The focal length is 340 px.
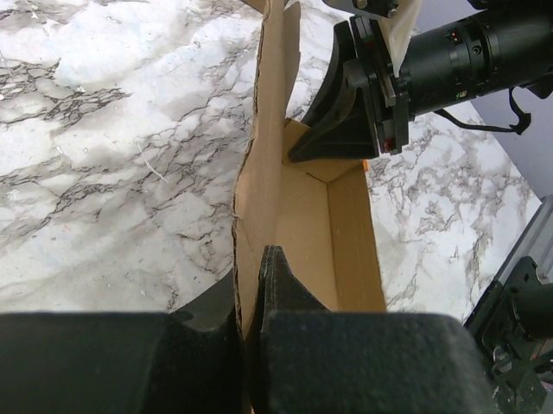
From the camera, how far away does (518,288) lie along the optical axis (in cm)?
43.5

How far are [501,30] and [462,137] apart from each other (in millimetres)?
367

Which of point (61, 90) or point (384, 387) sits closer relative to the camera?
point (384, 387)

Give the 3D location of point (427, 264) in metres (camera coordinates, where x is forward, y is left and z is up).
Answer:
(0.395, -0.173, -0.062)

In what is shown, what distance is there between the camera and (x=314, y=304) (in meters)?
0.084

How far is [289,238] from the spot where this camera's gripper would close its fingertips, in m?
0.151

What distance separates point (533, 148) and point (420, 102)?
51.3 cm

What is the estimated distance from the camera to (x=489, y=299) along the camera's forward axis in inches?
16.62

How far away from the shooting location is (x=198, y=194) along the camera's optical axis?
0.291 m

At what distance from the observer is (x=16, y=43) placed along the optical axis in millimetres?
265

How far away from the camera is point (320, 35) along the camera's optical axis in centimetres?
46.1

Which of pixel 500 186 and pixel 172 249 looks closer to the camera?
pixel 172 249

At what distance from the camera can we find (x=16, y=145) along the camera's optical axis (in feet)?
0.783

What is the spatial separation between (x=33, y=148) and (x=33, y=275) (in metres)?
0.093

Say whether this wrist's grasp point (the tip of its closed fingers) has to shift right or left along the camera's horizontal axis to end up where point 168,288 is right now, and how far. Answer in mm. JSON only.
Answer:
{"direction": "left", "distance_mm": 75}

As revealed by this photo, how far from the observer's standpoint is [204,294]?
9.2cm

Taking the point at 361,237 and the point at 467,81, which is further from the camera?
the point at 361,237

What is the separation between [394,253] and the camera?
0.376 metres

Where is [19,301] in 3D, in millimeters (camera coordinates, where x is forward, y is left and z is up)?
(208, 162, -56)

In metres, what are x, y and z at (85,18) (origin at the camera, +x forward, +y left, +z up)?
(0.301, 0.174, 0.174)

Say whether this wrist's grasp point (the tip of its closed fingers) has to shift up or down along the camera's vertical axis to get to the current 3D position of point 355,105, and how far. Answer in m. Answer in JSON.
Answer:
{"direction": "up", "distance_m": 0.093}

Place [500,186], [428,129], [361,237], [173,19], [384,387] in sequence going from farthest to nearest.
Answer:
[500,186], [428,129], [173,19], [361,237], [384,387]

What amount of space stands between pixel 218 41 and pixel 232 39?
2.1 cm

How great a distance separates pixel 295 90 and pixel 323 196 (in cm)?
14.1

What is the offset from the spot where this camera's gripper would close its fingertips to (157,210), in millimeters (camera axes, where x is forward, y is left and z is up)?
(120, 90, 20)

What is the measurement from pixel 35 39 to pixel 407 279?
1.354 feet

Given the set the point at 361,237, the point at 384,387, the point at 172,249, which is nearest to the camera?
the point at 384,387
